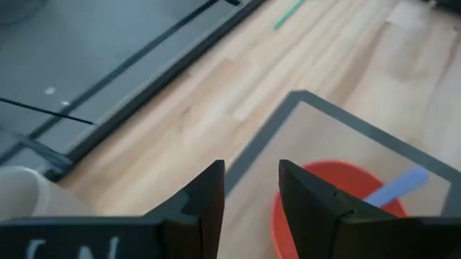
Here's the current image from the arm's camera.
> The white cup near (48, 201) is where the red bowl near (349, 177) has to end up. Which way does it move, left or right?
A: left B: right
A
> Would going 0.14 metres forward take the gripper's fingertips beyond the white cup near (48, 201)?
A: Yes B: No
A
